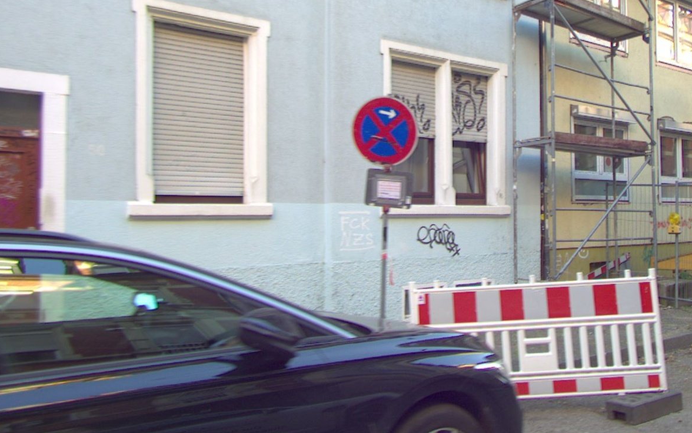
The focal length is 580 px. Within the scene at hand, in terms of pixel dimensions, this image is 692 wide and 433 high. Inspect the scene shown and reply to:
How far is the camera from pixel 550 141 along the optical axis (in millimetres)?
8752

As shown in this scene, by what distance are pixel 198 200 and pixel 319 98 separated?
1962mm

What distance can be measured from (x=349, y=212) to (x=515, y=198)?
301cm

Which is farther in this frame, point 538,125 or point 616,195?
point 616,195

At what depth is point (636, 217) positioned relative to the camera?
10898mm

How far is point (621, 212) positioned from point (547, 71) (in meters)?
3.11

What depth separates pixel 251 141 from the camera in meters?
6.94

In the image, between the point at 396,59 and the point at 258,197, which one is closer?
the point at 258,197

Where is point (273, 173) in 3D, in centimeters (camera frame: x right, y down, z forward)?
(-86, -50, 706)

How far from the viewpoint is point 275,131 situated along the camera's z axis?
7.04 m

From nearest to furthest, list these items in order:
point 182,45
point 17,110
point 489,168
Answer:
point 17,110 < point 182,45 < point 489,168

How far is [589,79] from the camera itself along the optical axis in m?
10.2

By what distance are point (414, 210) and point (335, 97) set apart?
1.82m

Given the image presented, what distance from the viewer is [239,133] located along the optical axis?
23.0 ft

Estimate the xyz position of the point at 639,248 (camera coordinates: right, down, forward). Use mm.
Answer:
(5770, 603, 10968)

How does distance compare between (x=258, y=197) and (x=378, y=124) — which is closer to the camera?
(x=378, y=124)

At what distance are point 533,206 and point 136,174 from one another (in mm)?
5950

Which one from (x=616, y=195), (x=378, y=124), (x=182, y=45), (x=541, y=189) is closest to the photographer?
(x=378, y=124)

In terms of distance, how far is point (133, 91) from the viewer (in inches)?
245

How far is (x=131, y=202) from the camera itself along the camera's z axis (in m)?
6.18

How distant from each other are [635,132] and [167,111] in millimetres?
8752

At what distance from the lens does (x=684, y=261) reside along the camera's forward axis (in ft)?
32.3

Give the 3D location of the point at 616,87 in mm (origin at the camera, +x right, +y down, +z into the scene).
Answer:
(5162, -2365, 10587)
